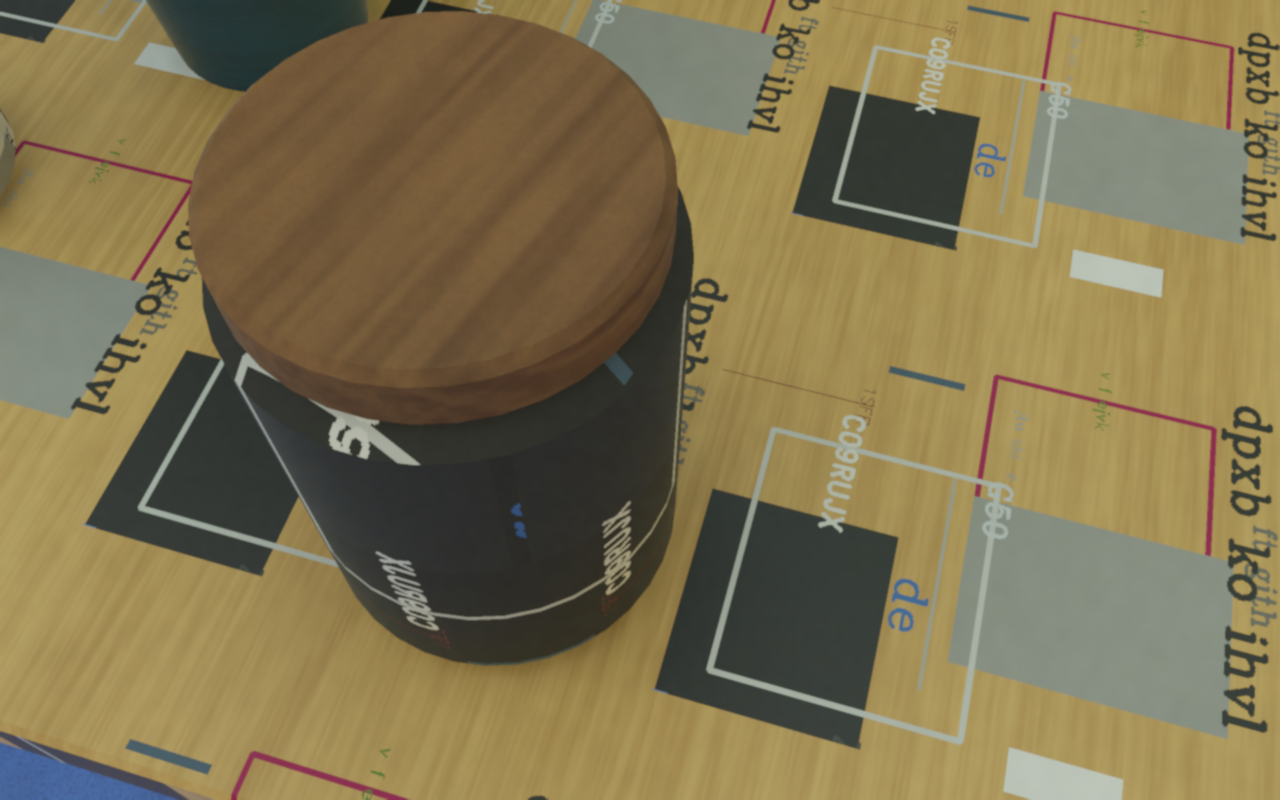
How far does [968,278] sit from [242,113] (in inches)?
8.54

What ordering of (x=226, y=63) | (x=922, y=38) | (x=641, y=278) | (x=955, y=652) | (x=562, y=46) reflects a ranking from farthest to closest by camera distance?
(x=922, y=38)
(x=226, y=63)
(x=955, y=652)
(x=562, y=46)
(x=641, y=278)

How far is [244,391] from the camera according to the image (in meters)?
0.19

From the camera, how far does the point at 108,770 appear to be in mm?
279

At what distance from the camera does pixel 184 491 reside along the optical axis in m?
0.30

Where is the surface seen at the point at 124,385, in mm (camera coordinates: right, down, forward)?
(-141, -4, 319)

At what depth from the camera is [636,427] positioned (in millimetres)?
207

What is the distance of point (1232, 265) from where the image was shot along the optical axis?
34.2 cm

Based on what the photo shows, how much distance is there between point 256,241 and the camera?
0.600 ft

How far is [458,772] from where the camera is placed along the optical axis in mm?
267

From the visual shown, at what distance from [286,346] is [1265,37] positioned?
1.178ft

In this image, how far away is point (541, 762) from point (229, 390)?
5.27 inches

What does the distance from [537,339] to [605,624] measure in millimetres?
119

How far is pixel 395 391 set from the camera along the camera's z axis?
0.567ft

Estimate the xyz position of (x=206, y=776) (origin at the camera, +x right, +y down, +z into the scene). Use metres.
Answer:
(-0.099, 0.086, 0.267)

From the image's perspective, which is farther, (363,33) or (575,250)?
(363,33)

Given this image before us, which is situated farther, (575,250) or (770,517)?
(770,517)
